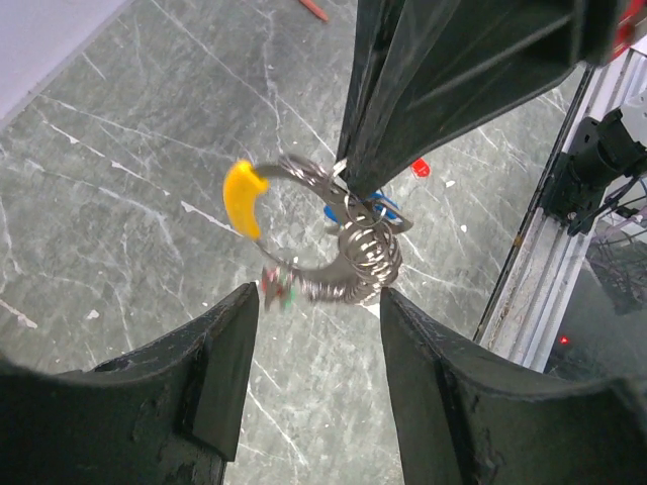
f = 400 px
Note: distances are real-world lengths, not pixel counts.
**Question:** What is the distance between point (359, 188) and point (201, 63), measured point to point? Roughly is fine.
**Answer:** 578 mm

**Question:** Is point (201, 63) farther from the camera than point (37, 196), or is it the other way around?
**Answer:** Point (201, 63)

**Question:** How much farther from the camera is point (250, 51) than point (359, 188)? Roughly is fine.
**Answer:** 488 mm

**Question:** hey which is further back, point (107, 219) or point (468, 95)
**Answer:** Point (107, 219)

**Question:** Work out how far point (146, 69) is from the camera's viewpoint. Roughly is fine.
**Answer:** 602 mm

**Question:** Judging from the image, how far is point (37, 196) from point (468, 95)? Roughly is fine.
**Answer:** 585 mm

